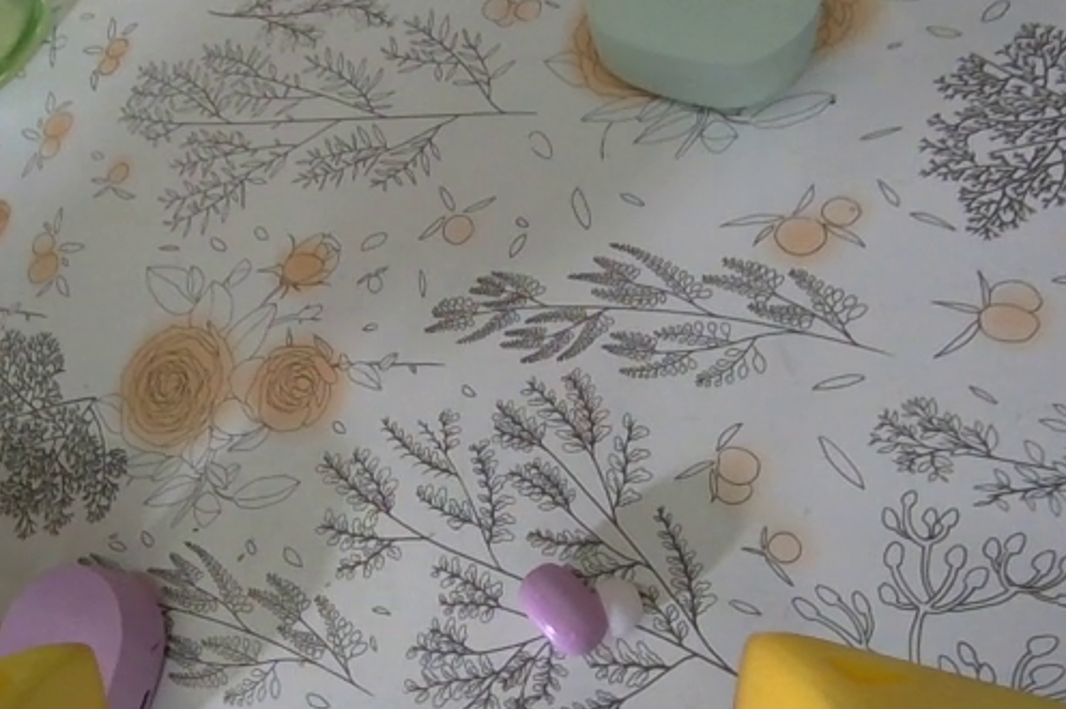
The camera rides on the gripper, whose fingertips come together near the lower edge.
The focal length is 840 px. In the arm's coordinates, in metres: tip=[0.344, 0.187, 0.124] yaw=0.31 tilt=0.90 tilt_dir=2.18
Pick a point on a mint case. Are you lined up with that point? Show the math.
Mint case: pixel (706, 9)
Going straight down, the gripper lands at: (587, 699)
Gap right in the picture ≈ 0.050 m
Gap up in the picture ≈ 0.158 m
Picture right, in the arm's axes = (cos(yaw), sin(yaw)) = (cos(0.31), sin(0.31)) = (0.952, 0.305)
Picture up, in the arm's axes = (-sin(yaw), cos(yaw)) = (-0.305, 0.952)
Move = gap right × picture right + gap up × picture up = 0.050 × (0.952, 0.305) + 0.158 × (-0.305, 0.952) = (-0.001, 0.166) m
Target = tip + move = (0.344, 0.187) + (-0.001, 0.166) = (0.343, 0.353) m
Length of the move = √((-0.001)² + 0.166²) = 0.166 m
Lined up (within 0.02 m)? 0.166 ≥ 0.02, so no
